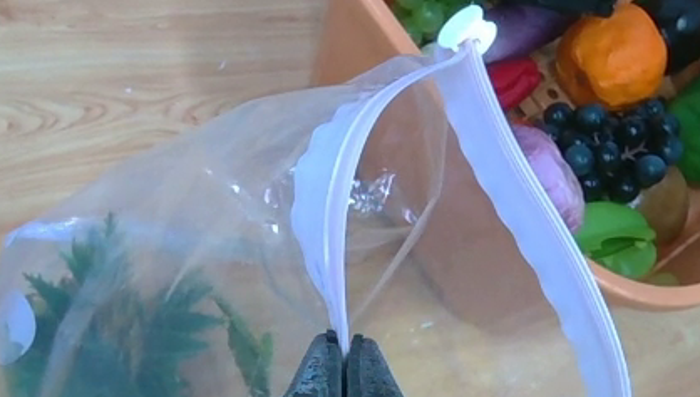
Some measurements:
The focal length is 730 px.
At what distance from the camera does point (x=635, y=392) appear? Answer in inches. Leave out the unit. 18.5
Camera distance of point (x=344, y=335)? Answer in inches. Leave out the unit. 5.3
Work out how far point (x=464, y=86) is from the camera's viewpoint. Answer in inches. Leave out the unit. 7.8
